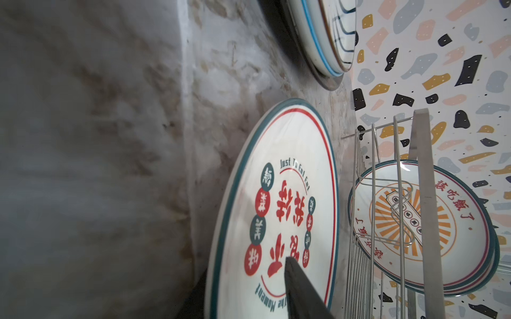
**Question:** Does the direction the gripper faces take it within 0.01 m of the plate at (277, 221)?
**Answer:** No

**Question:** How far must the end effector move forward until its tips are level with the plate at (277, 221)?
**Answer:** Approx. 1.7 in

